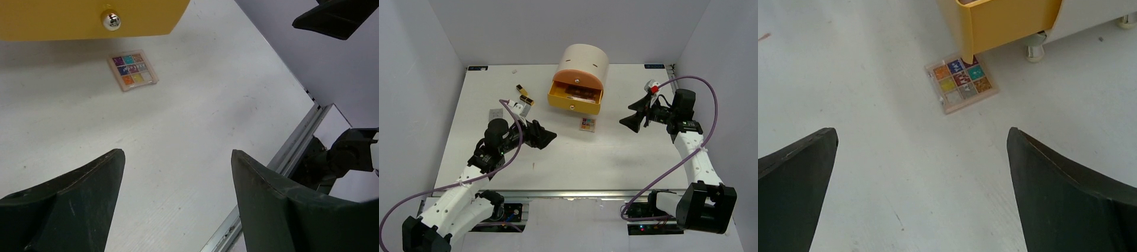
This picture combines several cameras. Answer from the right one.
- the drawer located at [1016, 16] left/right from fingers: 7 cm right
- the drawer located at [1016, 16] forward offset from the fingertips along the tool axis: 14 cm
